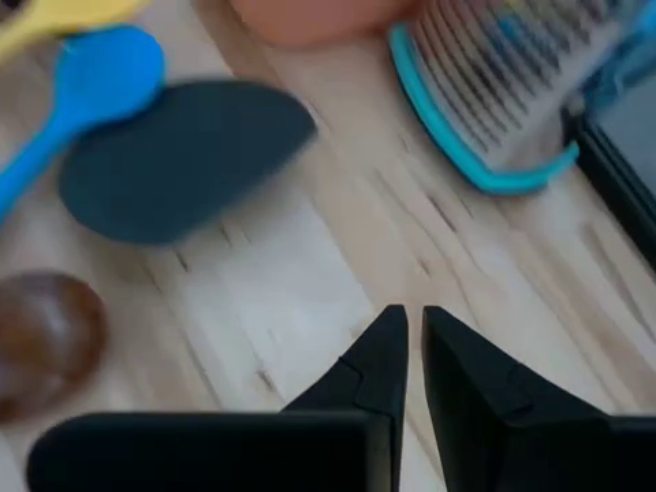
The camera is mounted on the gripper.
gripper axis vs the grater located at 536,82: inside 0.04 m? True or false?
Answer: False
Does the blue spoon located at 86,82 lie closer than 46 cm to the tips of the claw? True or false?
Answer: True
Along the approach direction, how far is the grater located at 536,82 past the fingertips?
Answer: 167 mm
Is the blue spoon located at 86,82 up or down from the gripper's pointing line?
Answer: Up
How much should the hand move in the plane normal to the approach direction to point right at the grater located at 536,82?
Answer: Right: 80 mm and up: 55 mm
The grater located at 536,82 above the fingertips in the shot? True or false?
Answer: True
